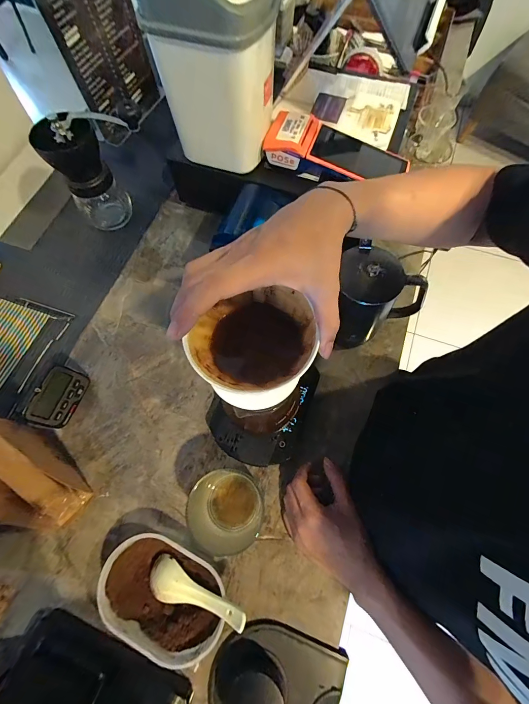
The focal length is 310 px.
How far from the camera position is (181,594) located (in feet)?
1.130

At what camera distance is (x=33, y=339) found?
0.481 m

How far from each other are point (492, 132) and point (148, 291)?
6.935ft

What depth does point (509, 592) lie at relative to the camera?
181 mm

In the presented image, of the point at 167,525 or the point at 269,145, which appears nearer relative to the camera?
the point at 167,525

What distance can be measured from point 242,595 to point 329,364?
12.76 inches

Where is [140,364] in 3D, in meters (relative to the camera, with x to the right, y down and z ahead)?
(-0.195, 0.020, 0.487)

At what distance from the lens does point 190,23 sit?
31.9cm

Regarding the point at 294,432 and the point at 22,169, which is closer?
the point at 294,432

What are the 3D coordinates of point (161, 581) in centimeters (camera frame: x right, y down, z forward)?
(-11.8, 26.4, 35.5)

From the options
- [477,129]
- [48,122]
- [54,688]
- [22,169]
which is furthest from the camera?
[477,129]

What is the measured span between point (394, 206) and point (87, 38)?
67.3 cm

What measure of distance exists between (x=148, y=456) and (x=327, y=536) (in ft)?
0.847

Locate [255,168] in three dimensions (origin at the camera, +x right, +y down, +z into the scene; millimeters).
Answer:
(-13, -288, 481)

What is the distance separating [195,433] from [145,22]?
1.608 feet

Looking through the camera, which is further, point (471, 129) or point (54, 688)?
point (471, 129)

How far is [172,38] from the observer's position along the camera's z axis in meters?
0.337

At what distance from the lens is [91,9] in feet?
1.756

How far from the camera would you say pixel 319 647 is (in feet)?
1.169

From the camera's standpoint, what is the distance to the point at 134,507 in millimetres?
414

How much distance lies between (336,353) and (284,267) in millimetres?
285

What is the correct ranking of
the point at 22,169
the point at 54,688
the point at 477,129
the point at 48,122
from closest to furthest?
the point at 54,688 → the point at 48,122 → the point at 22,169 → the point at 477,129

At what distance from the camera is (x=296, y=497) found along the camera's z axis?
372 millimetres
